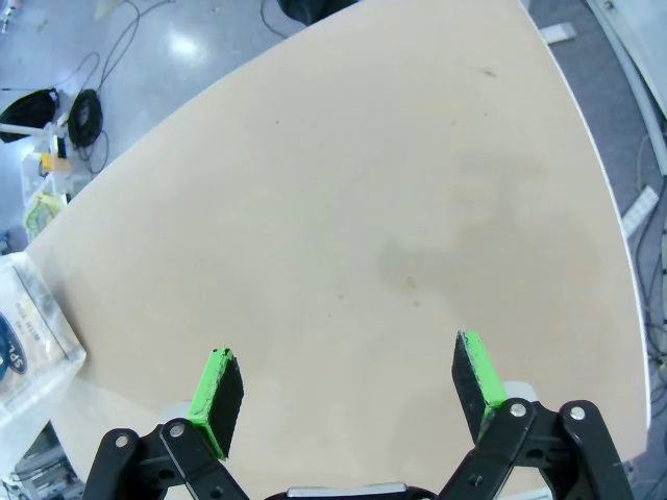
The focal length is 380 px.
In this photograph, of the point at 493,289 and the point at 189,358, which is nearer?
the point at 493,289

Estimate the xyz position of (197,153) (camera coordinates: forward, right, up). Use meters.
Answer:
(0.472, -0.183, 0.139)

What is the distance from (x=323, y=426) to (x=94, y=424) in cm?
50.8

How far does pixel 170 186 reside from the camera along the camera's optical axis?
1.611ft

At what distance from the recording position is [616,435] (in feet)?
0.991

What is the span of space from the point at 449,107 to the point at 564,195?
14.6cm

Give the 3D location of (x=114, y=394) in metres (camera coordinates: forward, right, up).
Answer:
(0.562, -0.388, -0.242)

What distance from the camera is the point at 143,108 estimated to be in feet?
5.758

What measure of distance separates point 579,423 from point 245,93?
47.5 centimetres

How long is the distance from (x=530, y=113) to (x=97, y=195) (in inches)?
25.39

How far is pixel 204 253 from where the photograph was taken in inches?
18.55

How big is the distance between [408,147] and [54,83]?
3.086m

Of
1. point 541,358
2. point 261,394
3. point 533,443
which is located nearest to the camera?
point 533,443

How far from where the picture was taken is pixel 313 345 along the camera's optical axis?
0.423m

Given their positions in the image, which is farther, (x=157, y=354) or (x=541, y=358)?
(x=157, y=354)

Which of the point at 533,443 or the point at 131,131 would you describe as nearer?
the point at 533,443

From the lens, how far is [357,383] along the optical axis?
15.99 inches

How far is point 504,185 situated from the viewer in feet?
1.128

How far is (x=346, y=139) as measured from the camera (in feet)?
1.309

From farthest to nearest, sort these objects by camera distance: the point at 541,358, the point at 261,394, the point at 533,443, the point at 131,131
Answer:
1. the point at 131,131
2. the point at 261,394
3. the point at 541,358
4. the point at 533,443

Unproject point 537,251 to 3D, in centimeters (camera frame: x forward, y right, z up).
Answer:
(33.5, 19.9, 0.6)

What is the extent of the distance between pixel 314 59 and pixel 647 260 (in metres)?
1.317

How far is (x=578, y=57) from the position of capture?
1.074 metres
